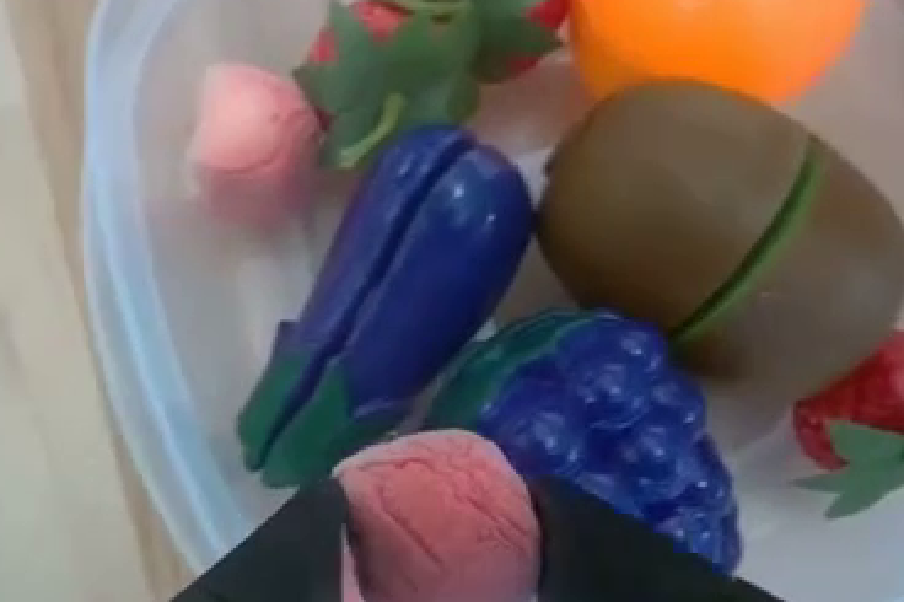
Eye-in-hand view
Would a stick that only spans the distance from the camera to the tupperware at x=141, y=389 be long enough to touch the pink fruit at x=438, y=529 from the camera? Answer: yes
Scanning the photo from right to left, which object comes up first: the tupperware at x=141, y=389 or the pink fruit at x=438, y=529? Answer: the pink fruit
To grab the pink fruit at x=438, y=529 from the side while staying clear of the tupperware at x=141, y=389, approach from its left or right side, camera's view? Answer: right
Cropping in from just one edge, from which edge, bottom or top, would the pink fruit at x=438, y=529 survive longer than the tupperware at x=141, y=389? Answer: top
